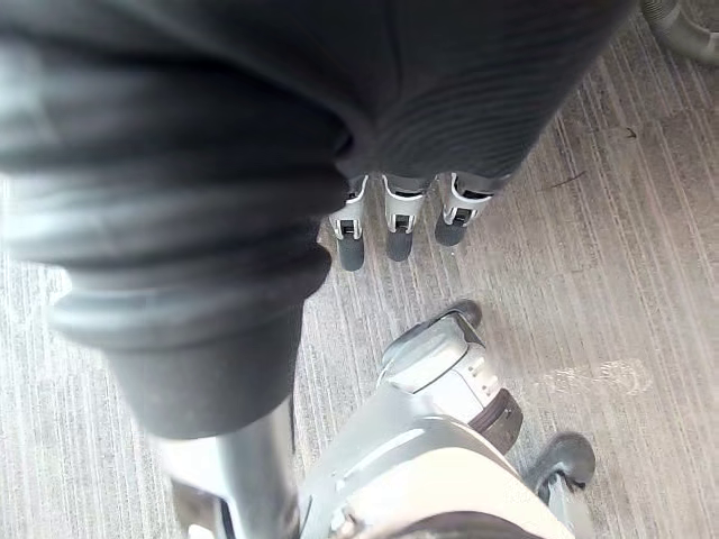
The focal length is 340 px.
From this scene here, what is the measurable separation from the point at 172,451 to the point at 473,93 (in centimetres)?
9.1

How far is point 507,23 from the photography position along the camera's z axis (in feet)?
0.180

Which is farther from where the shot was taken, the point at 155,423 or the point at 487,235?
the point at 487,235

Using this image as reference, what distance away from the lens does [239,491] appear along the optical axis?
0.222ft

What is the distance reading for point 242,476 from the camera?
6.6 cm

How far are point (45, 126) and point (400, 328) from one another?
0.526 m

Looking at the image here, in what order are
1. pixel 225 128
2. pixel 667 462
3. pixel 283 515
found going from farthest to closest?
pixel 667 462
pixel 283 515
pixel 225 128

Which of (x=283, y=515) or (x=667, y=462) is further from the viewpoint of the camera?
(x=667, y=462)

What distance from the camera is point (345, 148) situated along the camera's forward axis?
6.5 cm

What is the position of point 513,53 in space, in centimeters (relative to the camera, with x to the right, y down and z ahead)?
(2.9, -4.1, 6.0)

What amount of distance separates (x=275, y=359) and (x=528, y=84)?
2.87 inches

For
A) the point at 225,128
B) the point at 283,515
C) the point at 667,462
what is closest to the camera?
the point at 225,128

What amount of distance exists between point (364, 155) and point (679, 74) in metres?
0.752

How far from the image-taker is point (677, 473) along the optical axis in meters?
0.505

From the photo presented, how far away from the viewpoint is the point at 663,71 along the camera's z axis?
20.76 inches

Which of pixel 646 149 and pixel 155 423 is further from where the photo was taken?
pixel 646 149

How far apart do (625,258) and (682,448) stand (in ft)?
0.987

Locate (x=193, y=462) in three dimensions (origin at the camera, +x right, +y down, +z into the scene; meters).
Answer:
(-0.030, 0.034, 0.064)

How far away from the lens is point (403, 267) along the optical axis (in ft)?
1.822

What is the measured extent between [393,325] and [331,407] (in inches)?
6.60

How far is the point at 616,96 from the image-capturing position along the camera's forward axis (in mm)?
533

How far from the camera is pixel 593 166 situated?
532 mm

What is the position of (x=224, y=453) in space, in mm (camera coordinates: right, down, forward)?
(-24, 32, 63)
